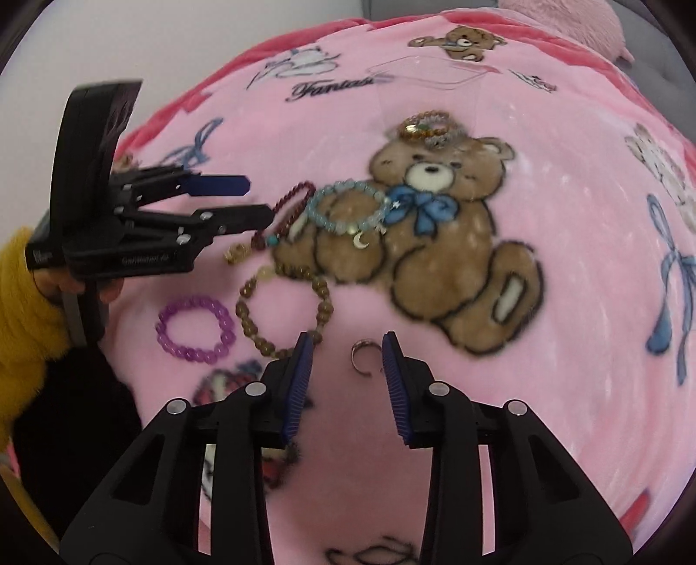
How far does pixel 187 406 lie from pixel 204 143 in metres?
0.388

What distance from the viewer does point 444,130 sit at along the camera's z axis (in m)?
0.236

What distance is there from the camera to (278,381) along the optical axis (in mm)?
80

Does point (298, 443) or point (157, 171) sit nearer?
point (298, 443)

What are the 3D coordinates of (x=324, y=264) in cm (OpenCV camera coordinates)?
(-1.4, -0.7, 17.8)

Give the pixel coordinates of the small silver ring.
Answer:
[363,357]

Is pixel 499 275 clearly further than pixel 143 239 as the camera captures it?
Yes

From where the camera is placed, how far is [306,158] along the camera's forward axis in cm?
25.0

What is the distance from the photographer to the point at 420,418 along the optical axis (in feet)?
0.217

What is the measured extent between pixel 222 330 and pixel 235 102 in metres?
0.424

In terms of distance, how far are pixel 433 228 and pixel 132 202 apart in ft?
0.670

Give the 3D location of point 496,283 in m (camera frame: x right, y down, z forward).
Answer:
(0.091, 0.005, 0.144)

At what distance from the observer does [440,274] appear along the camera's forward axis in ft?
0.512

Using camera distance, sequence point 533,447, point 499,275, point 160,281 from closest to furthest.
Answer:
point 533,447
point 499,275
point 160,281

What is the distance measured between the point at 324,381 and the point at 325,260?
79 millimetres

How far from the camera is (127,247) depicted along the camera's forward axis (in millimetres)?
101

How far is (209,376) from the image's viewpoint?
150mm

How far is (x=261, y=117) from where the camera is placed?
0.325m
